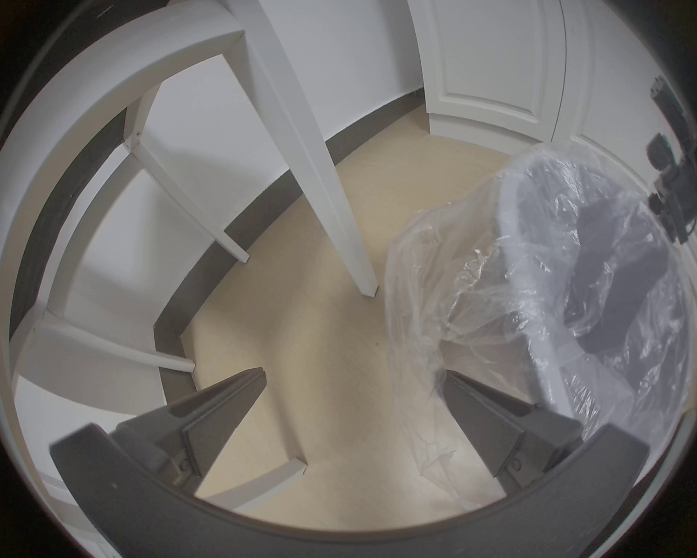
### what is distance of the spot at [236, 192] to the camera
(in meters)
That's 0.412 m.

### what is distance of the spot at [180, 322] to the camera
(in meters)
That's 0.423 m.

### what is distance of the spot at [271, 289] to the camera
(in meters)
That's 0.409 m.

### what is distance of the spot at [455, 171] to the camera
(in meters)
That's 0.429 m.

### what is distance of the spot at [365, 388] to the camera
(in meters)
That's 0.261 m.

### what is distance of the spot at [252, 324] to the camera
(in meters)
That's 0.378 m.

